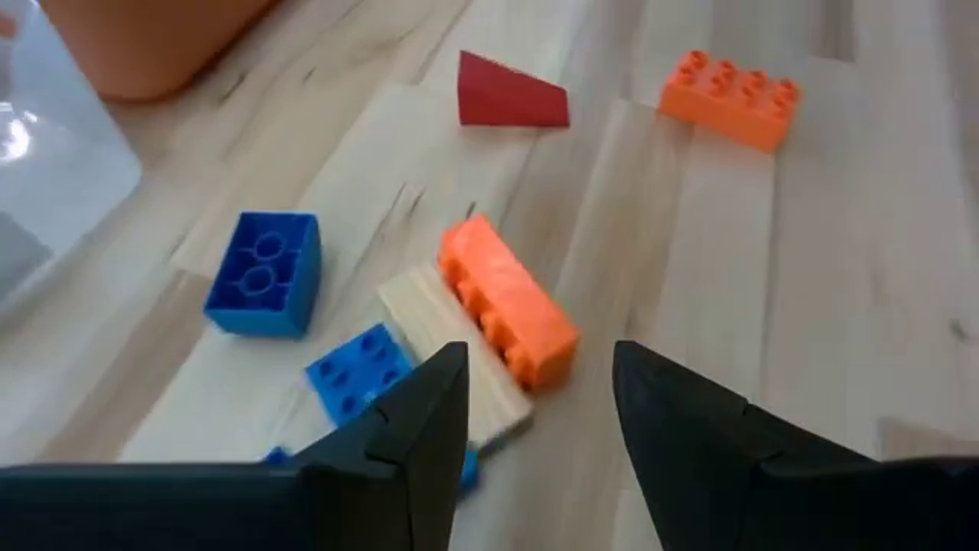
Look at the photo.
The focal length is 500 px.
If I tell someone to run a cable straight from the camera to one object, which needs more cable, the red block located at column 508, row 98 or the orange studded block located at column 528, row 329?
The red block

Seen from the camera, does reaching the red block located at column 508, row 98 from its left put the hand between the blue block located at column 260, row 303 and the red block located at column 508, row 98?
Yes

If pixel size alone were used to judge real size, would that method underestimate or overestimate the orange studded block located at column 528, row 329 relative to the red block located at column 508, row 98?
Overestimate

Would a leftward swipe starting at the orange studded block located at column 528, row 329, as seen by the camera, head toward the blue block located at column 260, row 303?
Yes

